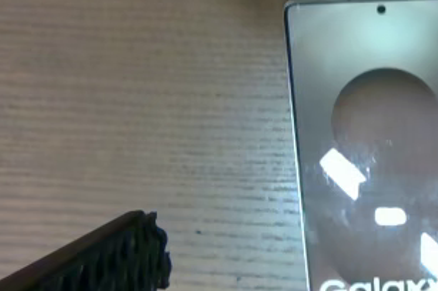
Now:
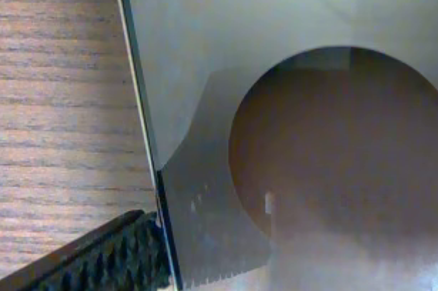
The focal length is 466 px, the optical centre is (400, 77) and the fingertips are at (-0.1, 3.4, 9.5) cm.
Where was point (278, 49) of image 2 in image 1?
[358, 68]
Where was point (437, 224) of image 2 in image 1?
[428, 153]
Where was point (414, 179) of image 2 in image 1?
[418, 130]
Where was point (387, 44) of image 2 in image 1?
[407, 67]
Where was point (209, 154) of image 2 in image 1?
[322, 116]
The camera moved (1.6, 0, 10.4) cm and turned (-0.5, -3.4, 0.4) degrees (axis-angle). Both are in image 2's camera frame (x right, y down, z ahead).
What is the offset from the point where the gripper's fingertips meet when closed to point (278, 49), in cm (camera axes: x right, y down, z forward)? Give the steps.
In image 1: (358, 68)
Lens distortion: small
Corrected for the turn = (358, 68) rotated by (0.5, 3.4, -0.4) degrees = (386, 64)
Parallax in x = 386 - 278 = 108 px
Pixels from centre = 386 - 400 = -14 px
Depth = (focal length * move right - pixels from centre * move ahead) / parallax = (466 * 1.6 - (-14) * 10.4) / 108 = (745.6 - (-145.6)) / 108 = 891.2 / 108 = 8.3 cm
Right of the camera = (x - centre x) * depth / focal length = (278 - 400) * 8.3 / 466 = -2.2 cm
Down from the camera = (y - centre y) * depth / focal length = (49 - 77) * 8.3 / 466 = -0.5 cm
From the fingertips = (right, down, depth) - fingertips = (-2.2, -0.5, 8.3) - (-0.1, 3.4, 9.5) = (-2.1, -3.9, -1.2) cm
Is that point where the fingertips would close? no
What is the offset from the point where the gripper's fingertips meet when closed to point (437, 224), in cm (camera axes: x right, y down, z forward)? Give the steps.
In image 1: (428, 153)
Lens distortion: small
Corrected for the turn = (428, 153) rotated by (0.5, 3.4, -0.4) degrees = (456, 149)
Parallax in y = 149 - 224 = -75 px
Pixels from centre = 149 - 77 = 72 px
Depth = (focal length * move down - pixels from centre * move ahead) / parallax = (466 * 0 - 72 * 10.4) / (-75) = (0 - 748.8) / (-75) = -748.8 / (-75) = 10.0 cm
Right of the camera = (x - centre x) * depth / focal length = (437 - 400) * 10.0 / 466 = 0.8 cm
Down from the camera = (y - centre y) * depth / focal length = (224 - 77) * 10.0 / 466 = 3.2 cm
From the fingertips = (right, down, depth) - fingertips = (0.8, 3.2, 10.0) - (-0.1, 3.4, 9.5) = (0.9, -0.2, 0.5) cm
Is that point where the fingertips would close? maybe
